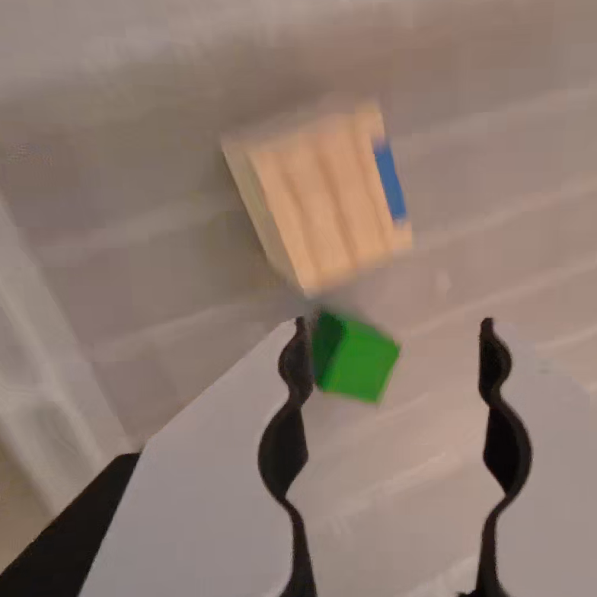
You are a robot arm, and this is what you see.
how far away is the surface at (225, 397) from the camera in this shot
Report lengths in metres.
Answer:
0.106 m
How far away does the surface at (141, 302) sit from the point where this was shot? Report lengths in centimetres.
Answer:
21.4 cm
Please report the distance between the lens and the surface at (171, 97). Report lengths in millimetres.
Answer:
201 mm
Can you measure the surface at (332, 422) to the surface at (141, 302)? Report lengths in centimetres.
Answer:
8.9 cm
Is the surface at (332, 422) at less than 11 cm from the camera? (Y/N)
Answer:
N
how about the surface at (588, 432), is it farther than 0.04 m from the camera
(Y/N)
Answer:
Y
